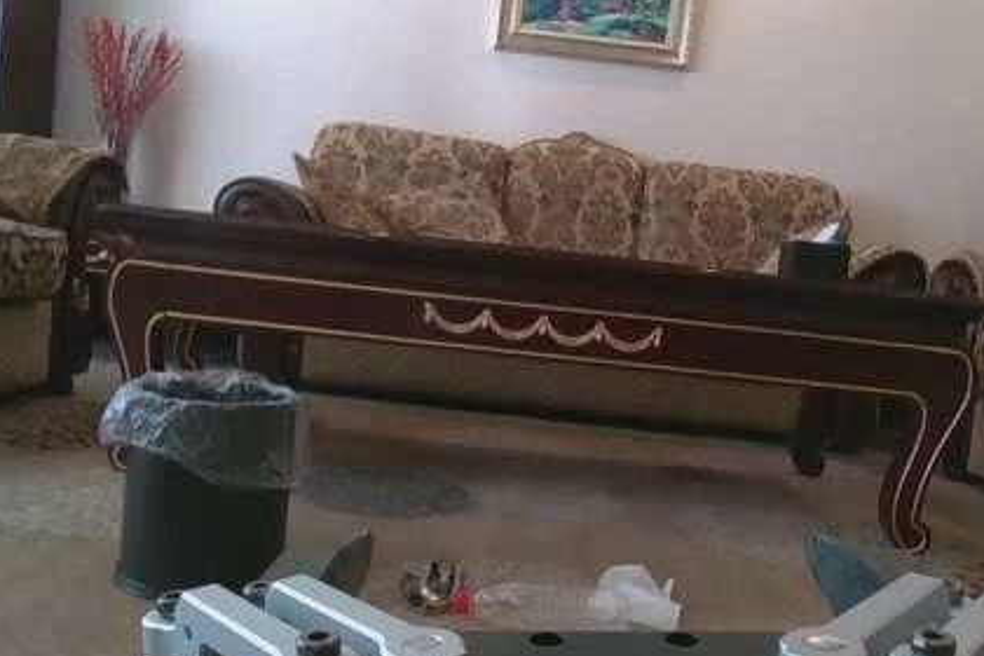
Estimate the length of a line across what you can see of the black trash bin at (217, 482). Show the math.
Physical span ≈ 20.8 cm
Edges: (125, 487), (289, 479)
Span in the image = √((289 − 125)² + (487 − 479)²) = 164 px
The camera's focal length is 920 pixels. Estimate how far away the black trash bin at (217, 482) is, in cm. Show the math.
Distance = focal length × physical span ÷ span in the image = 920 × 20.8 ÷ 164 = 116.7 cm
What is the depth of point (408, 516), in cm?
171.9
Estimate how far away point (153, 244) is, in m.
1.773
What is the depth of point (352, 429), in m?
2.466
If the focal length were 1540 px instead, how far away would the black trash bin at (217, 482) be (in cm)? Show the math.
Distance = focal length × physical span ÷ span in the image = 1540 × 20.8 ÷ 164 = 195.3 cm
